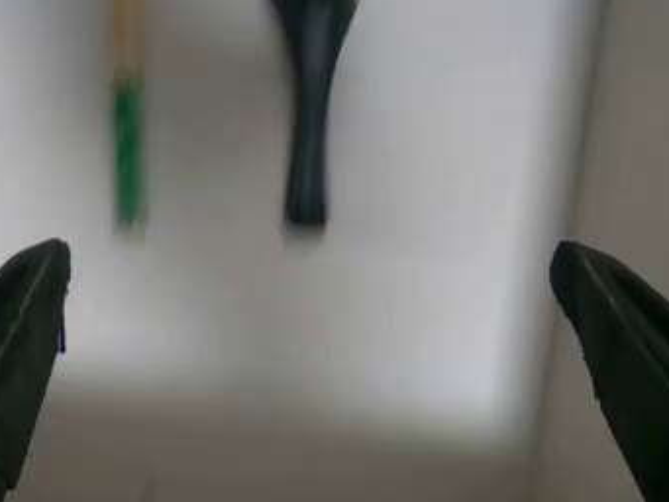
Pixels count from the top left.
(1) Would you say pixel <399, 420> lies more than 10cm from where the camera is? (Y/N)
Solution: Y
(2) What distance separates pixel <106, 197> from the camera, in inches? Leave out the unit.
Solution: 12.4
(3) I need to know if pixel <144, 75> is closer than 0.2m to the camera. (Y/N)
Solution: N
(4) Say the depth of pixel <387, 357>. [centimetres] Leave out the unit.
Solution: 33.6
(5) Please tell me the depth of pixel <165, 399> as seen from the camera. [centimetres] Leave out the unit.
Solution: 31.2
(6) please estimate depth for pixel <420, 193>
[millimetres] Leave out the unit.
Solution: 346
